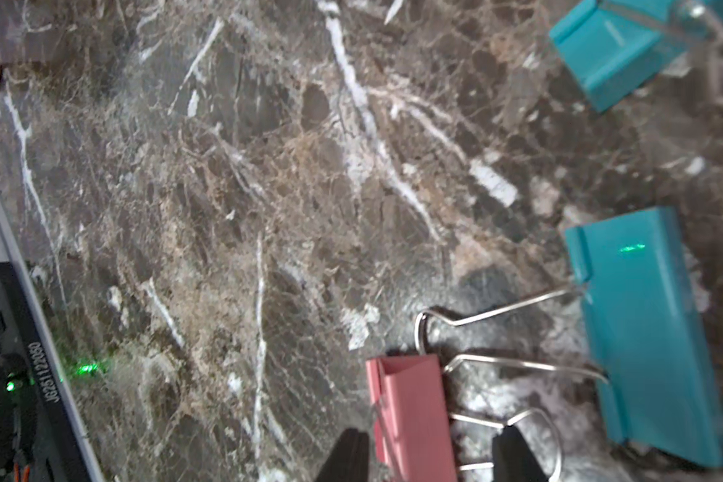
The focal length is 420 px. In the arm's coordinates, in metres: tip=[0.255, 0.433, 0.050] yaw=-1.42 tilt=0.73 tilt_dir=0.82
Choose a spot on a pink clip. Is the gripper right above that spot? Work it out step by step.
Pink clip: pixel (416, 453)
Spot straight below the gripper: (485, 402)
Offset right in the image: about -0.016 m
Offset up in the image: about -0.012 m
Image right, in the arm's axes = (cos(yaw), sin(yaw)) = (cos(-1.42), sin(-1.42)) = (0.150, -0.989)
Image up, in the arm's axes = (-sin(yaw), cos(yaw)) = (0.989, 0.150)
Move = offset right * image right + offset up * image up = -0.016 * (0.150, -0.989) + (-0.012) * (0.989, 0.150) = (-0.014, 0.014) m
New position = tip + move = (0.255, 0.433) + (-0.014, 0.014) = (0.241, 0.447) m
Length of the move = sqrt((-0.014)^2 + 0.014^2) = 0.01980 m
Lined up (within 0.02 m)? 0.01980 < 0.02, so yes
